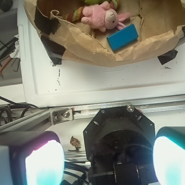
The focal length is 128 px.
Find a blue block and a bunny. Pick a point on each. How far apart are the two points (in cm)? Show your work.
Blue block: pixel (122, 38), depth ≈ 27.1 cm
Bunny: pixel (102, 17), depth ≈ 24.7 cm
Difference across the image ≈ 5.2 cm
Depth difference = 27.1 - 24.7 = 2.4 cm
Total distance = √(difference across the image² + depth difference²) = √(5.2² + 2.4²) = 5.7 cm
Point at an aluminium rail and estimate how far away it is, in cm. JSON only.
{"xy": [149, 105], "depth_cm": 29.6}
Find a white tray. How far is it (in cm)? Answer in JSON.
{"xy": [114, 83], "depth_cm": 29.9}
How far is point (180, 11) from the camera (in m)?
0.240
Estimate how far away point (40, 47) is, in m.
0.305
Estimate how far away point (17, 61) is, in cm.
38.7
